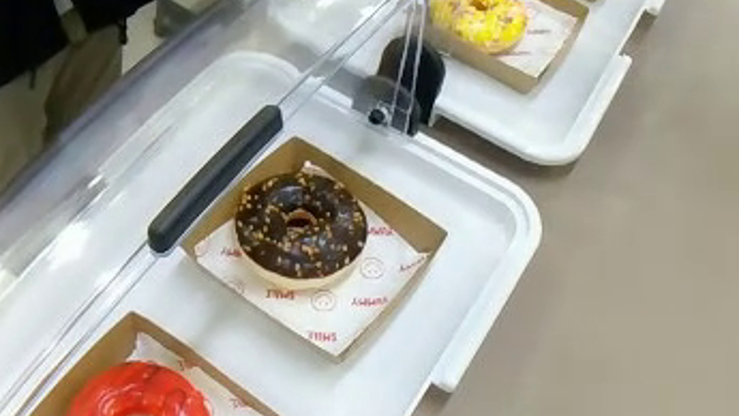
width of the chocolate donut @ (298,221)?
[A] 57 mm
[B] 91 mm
[B] 91 mm
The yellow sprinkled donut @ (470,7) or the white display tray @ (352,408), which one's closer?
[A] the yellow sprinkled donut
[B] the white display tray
[B] the white display tray
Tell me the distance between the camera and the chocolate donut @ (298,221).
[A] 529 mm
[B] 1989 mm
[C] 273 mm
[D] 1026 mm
[A] 529 mm
